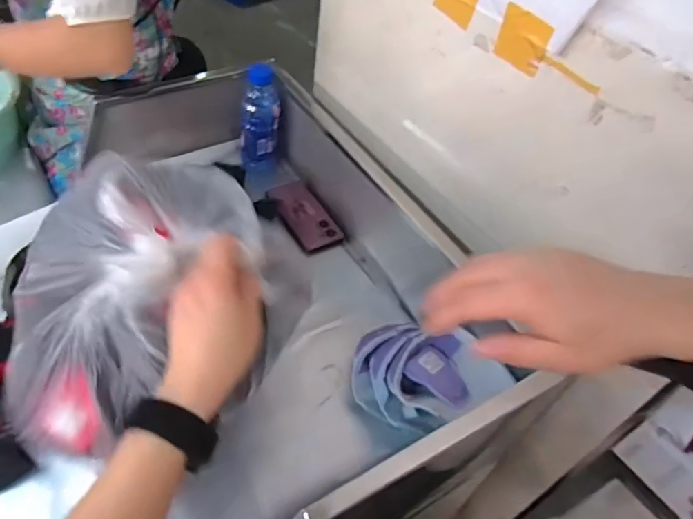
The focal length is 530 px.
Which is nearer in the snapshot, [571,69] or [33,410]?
[33,410]

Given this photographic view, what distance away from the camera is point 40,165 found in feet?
3.251

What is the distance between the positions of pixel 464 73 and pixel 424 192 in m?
0.205

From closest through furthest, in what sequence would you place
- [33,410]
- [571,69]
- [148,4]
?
[33,410]
[571,69]
[148,4]

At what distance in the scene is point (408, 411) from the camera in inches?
26.55

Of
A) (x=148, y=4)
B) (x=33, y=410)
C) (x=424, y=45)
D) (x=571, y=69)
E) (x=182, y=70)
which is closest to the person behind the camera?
(x=33, y=410)

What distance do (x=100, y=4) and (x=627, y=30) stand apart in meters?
0.607

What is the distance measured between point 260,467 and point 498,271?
1.529ft

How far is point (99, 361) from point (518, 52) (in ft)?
1.654

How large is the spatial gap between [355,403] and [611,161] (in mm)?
421

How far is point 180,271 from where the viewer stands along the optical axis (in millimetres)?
387

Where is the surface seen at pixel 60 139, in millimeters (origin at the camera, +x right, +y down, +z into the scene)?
(-535, -223, 938)

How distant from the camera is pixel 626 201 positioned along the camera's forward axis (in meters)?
0.535

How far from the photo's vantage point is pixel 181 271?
0.387 m

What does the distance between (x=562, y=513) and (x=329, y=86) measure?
758 millimetres

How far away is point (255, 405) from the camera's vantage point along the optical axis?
0.707 meters

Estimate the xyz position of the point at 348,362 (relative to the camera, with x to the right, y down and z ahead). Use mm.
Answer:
(1, 144, 767)

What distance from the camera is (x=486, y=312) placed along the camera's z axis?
329 millimetres

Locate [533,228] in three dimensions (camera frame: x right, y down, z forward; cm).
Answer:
(21.9, -3.8, 64.6)

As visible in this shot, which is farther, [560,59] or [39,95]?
[39,95]

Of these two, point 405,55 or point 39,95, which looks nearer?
point 405,55

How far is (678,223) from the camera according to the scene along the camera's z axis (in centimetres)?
49.8

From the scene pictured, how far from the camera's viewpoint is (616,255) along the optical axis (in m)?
0.571
